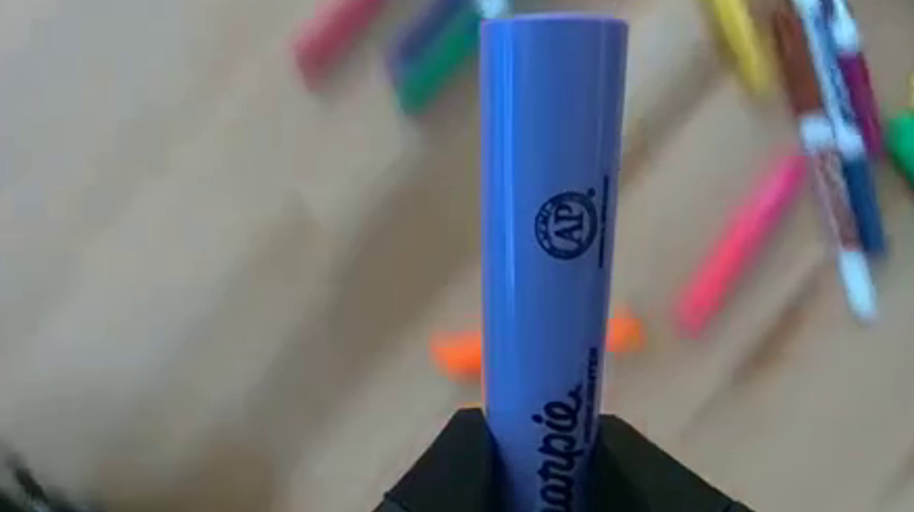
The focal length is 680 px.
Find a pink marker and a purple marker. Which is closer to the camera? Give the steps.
Pink marker: pixel (752, 223), depth ≈ 28.8 cm
Purple marker: pixel (552, 55), depth ≈ 7.1 cm
Comparison: 7.1 < 28.8
Closer: purple marker
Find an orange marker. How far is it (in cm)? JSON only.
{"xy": [454, 348], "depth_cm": 28.5}
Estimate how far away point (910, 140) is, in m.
0.283
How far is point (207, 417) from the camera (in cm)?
28.3
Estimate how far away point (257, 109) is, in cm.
26.5
